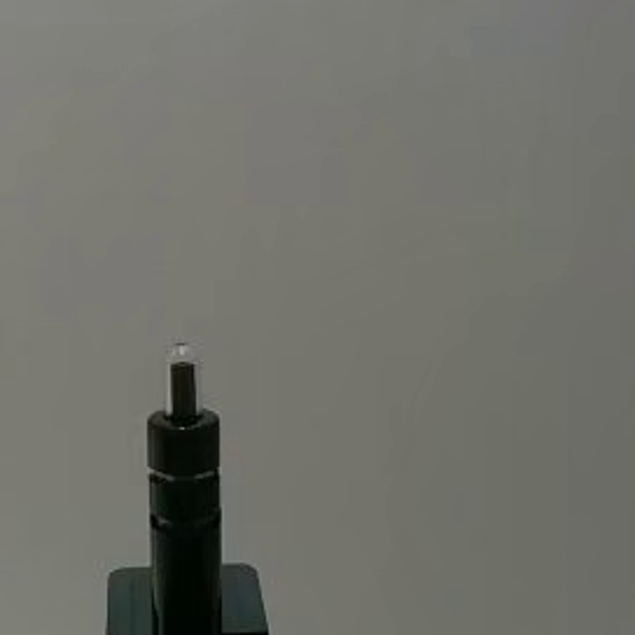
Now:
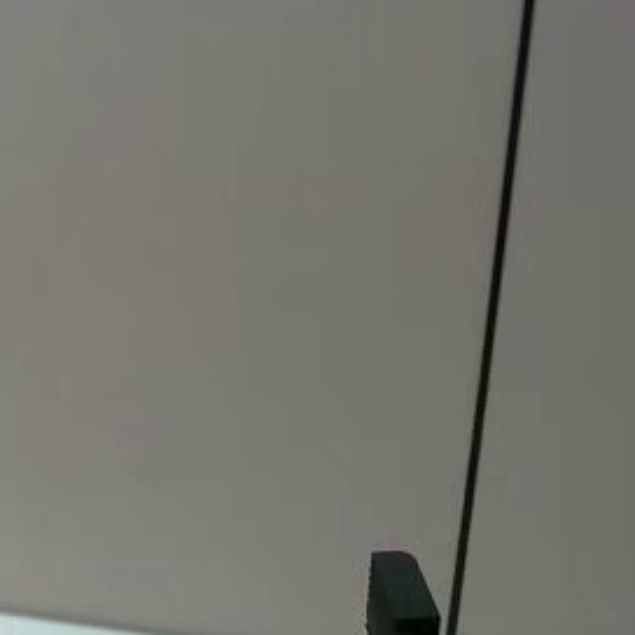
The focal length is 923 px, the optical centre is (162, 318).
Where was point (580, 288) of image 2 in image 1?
out of view
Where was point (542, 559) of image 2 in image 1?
out of view
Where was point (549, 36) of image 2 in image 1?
out of view
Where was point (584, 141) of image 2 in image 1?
out of view
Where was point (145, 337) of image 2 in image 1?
[485, 593]
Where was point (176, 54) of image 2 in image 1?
[575, 261]
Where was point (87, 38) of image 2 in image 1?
[462, 232]
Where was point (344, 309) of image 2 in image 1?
out of view
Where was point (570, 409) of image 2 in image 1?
out of view
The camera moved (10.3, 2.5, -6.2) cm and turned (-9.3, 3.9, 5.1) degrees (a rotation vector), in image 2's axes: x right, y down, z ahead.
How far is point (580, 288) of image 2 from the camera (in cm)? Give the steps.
Match in image 1: out of view, so can't triangulate
Depth ≈ 35.0 cm
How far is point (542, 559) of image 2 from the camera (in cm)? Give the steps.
Match in image 1: out of view, so can't triangulate
Depth ≈ 38.7 cm
